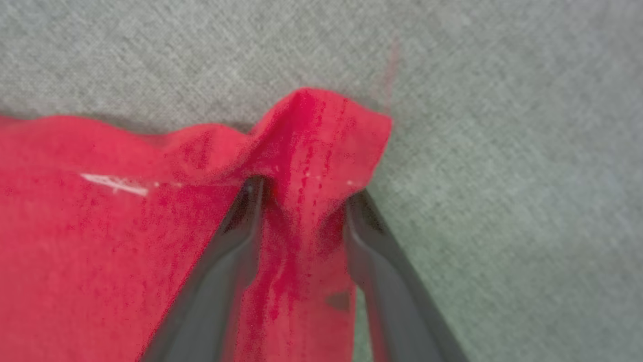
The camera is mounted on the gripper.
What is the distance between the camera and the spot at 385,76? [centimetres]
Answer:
~8.9 cm.
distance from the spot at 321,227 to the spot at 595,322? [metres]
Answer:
~0.098 m.
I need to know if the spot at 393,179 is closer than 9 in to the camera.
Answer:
Yes.
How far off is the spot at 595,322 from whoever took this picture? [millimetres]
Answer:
~115 mm.
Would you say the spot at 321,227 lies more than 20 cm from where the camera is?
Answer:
No.
